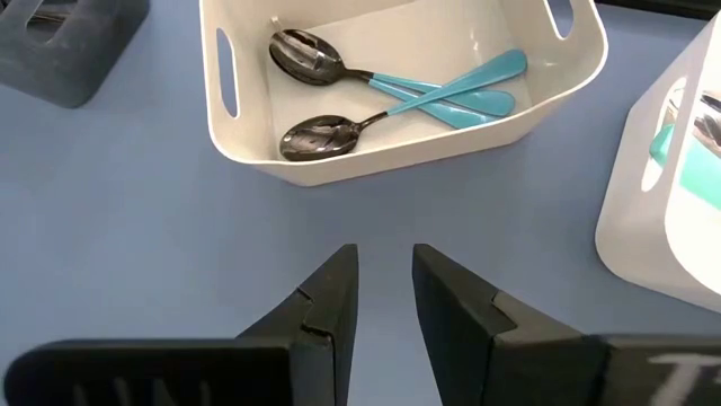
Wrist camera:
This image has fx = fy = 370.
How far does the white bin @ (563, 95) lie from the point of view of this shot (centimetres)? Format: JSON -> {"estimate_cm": 16.6}
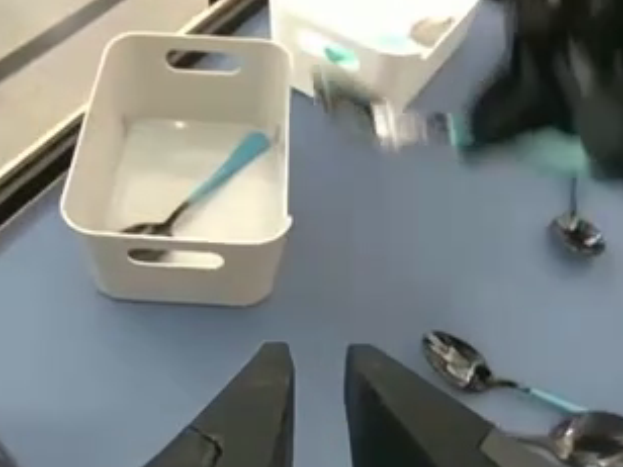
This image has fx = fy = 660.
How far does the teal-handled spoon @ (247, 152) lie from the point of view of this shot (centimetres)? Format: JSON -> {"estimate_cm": 52.9}
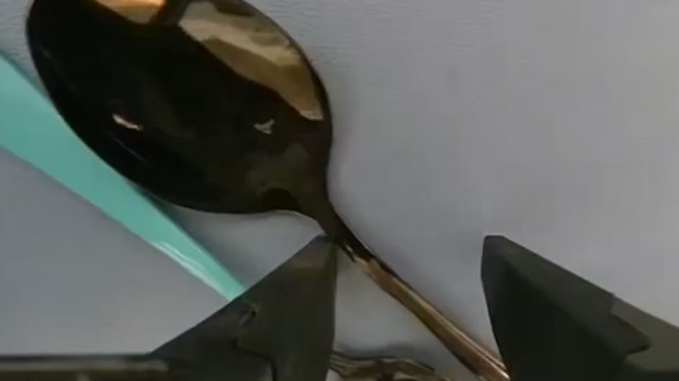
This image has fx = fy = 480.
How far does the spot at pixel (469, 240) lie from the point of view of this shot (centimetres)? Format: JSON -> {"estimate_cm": 11.1}
